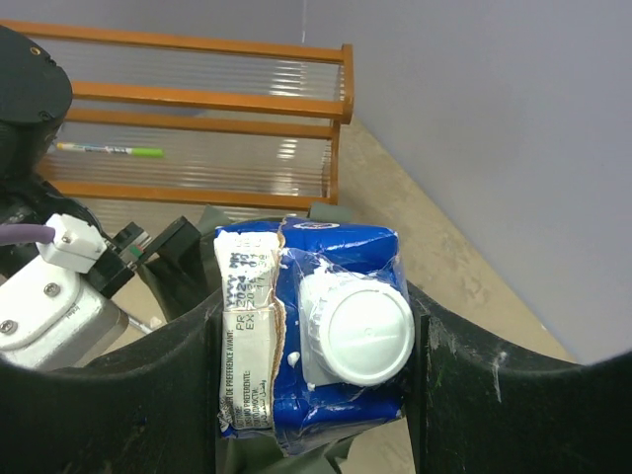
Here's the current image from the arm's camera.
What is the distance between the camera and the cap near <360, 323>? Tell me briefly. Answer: Approximately 0.101 m.
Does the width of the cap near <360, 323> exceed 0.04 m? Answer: No
